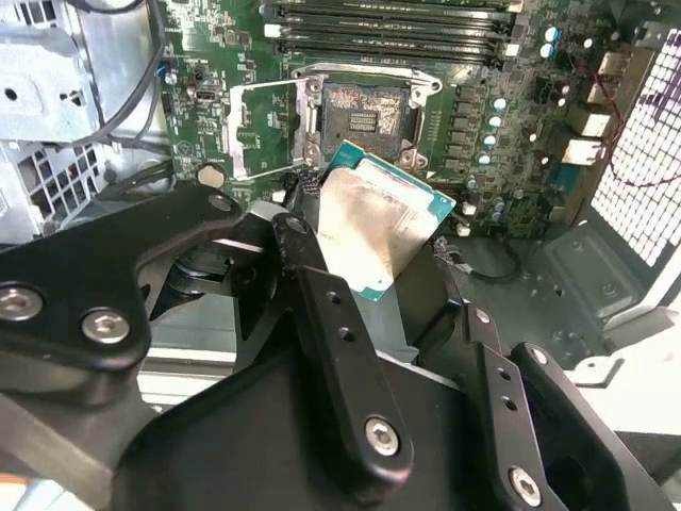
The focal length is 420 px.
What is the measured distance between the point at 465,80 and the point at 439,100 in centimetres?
2.1

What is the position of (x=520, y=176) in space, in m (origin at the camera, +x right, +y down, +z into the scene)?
(0.141, -0.060, 0.324)

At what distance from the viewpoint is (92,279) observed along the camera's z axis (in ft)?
0.218

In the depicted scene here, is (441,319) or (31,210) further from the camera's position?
(31,210)

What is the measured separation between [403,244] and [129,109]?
19.7cm

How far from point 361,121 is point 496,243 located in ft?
0.500

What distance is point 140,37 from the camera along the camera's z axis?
0.938 ft

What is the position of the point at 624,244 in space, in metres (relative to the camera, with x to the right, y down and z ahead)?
(0.177, -0.006, 0.259)

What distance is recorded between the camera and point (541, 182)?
1.073 feet

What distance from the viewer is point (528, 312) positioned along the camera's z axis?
0.941 ft

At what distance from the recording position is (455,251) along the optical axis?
0.339 m

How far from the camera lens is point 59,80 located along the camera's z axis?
0.212m

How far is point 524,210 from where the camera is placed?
342 millimetres

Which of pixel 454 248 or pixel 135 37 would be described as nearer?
pixel 135 37

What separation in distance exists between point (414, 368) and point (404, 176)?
0.227ft

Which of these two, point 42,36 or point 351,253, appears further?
point 42,36

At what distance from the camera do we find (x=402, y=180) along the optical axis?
13.8cm

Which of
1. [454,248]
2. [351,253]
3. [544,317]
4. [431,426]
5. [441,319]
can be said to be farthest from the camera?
[454,248]

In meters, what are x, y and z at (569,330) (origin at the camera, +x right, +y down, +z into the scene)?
(0.144, 0.048, 0.261)

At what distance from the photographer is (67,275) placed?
65 millimetres

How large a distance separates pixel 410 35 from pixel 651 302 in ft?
0.690

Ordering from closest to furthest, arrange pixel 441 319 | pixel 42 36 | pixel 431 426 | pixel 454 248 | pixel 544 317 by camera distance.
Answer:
pixel 431 426
pixel 441 319
pixel 42 36
pixel 544 317
pixel 454 248

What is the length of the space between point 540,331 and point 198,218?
0.246 metres
